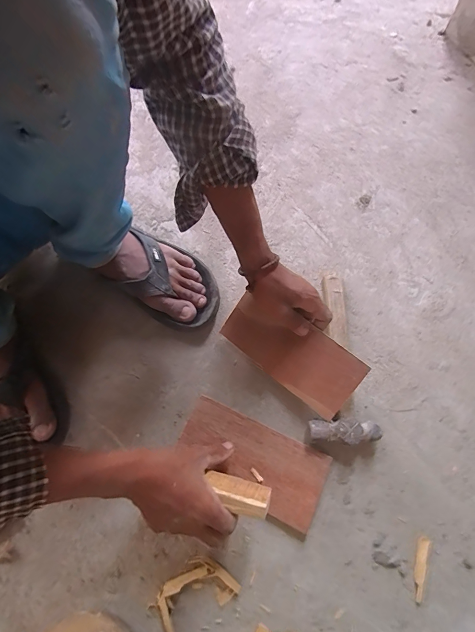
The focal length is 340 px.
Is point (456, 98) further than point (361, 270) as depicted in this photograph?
Yes

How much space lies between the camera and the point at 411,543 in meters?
0.424

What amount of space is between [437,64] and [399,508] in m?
0.859

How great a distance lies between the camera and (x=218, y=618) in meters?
0.403

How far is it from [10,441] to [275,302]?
30.5 centimetres

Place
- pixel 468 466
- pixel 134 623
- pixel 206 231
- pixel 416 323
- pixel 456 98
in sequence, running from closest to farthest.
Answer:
1. pixel 134 623
2. pixel 468 466
3. pixel 416 323
4. pixel 206 231
5. pixel 456 98

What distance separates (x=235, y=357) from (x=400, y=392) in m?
0.247

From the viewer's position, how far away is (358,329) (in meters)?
0.523

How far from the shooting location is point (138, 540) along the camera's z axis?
0.431 metres

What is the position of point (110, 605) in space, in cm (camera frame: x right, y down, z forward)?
(-15.1, 34.8, 40.9)

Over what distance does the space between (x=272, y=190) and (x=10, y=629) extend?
70.8 centimetres

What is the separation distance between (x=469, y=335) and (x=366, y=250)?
20.6 centimetres

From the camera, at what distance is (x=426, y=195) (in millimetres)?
594

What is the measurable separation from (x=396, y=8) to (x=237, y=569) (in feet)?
3.806

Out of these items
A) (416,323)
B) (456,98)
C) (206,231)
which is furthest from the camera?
(456,98)

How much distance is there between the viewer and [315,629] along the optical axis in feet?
1.312

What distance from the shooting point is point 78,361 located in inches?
19.77

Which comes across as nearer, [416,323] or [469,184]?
[416,323]

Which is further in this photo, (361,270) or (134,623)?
(361,270)

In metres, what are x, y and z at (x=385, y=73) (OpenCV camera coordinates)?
(0.308, -0.505, 0.694)

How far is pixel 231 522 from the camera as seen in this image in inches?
14.69

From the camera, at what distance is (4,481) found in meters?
0.291

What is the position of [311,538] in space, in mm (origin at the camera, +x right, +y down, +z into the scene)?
(95, 286, 430)
